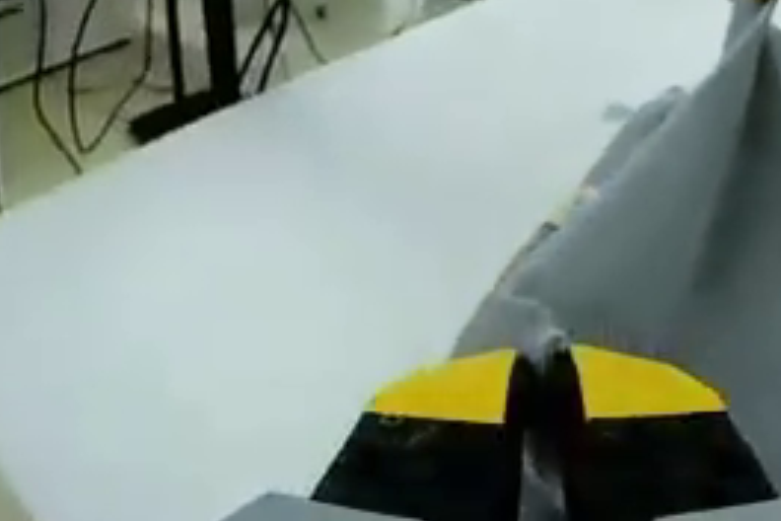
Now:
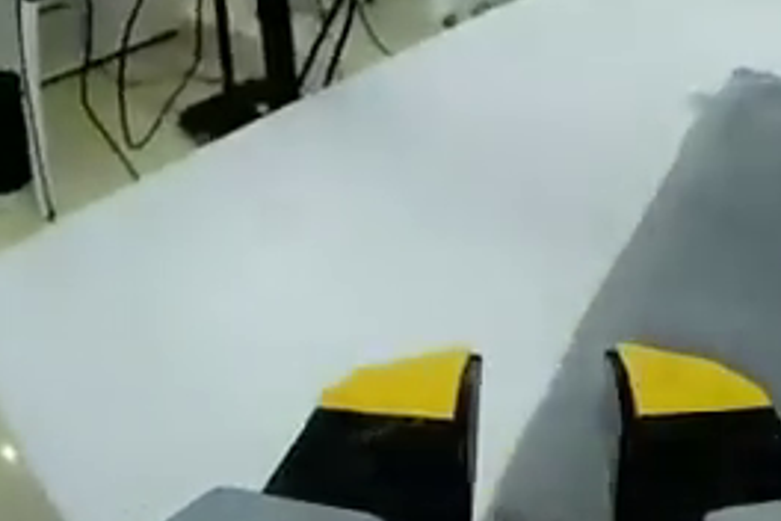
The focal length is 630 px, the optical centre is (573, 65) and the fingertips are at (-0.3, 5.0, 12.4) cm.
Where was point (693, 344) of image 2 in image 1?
[636, 345]
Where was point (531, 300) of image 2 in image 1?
[443, 295]
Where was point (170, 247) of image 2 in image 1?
[111, 235]
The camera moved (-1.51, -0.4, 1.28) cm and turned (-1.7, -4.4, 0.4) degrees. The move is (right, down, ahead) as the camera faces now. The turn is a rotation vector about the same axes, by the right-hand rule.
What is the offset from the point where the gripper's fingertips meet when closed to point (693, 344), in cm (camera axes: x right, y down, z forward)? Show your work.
Match in image 1: (636, 345)
Lens distortion: too large to triangulate
Depth ≈ 20.0 cm
Right of the camera ≈ 4.2 cm
Down from the camera ≈ 9.7 cm
Offset = (right, down, depth) − fingertips = (4.2, 9.7, 20.0) − (-0.3, 5.0, 12.4) = (4.5, 4.7, 7.6) cm
Between the fingers? no
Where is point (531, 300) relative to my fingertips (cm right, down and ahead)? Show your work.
Match in image 1: (443, 295)
Lens distortion: too large to triangulate
Depth ≈ 21.8 cm
Right of the camera ≈ -1.5 cm
Down from the camera ≈ 8.6 cm
Offset = (right, down, depth) − fingertips = (-1.5, 8.6, 21.8) − (-0.3, 5.0, 12.4) = (-1.2, 3.6, 9.4) cm
Between the fingers? no
